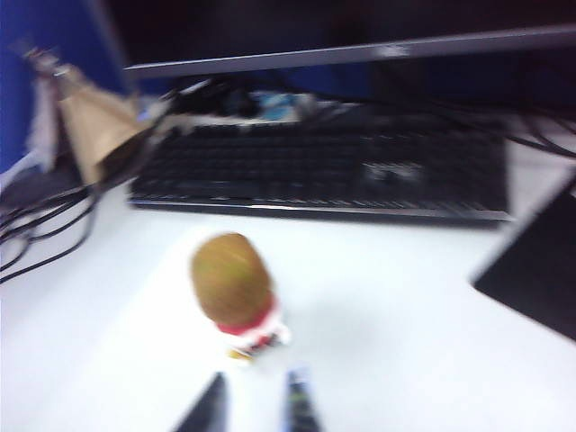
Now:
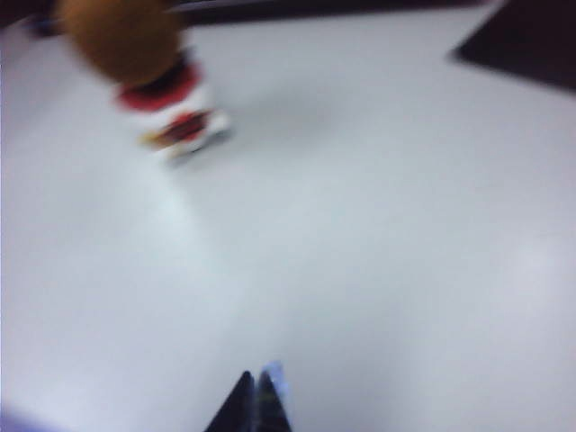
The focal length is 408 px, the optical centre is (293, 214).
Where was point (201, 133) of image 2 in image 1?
[270, 344]
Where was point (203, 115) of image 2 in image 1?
[274, 334]
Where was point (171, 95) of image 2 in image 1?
[254, 325]
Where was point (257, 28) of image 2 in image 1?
[310, 225]
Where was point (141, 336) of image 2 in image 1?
out of view
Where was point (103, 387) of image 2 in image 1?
out of view
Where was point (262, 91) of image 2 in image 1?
[316, 294]
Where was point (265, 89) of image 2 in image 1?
[318, 293]
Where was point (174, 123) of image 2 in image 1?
[253, 343]
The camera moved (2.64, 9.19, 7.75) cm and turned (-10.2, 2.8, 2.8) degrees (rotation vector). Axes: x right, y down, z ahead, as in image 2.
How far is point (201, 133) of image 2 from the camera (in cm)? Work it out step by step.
Match in image 1: (270, 344)
Lens distortion: small
With the camera's turn undone = (270, 344) rotated by (10.2, -2.8, -2.8) degrees = (256, 269)
Parallax in y = 269 - 133 = 136 px
Pixels from centre = 269 - 214 = 55 px
Depth = (focal length * move down - pixels from centre * move ahead) / parallax = (408 * 9.19 - 55 * 7.75) / 136 = (3749.52 - 426.25) / 136 = 3323.27 / 136 = 24.4 cm
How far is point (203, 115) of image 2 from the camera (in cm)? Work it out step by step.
Match in image 1: (274, 334)
Lens distortion: small
With the camera's turn undone = (274, 334) rotated by (10.2, -2.8, -2.8) degrees = (259, 260)
Parallax in y = 260 - 115 = 145 px
Pixels from centre = 260 - 214 = 46 px
Depth = (focal length * move down - pixels from centre * move ahead) / parallax = (408 * 9.19 - 46 * 7.75) / 145 = (3749.52 - 356.5) / 145 = 3393.02 / 145 = 23.4 cm
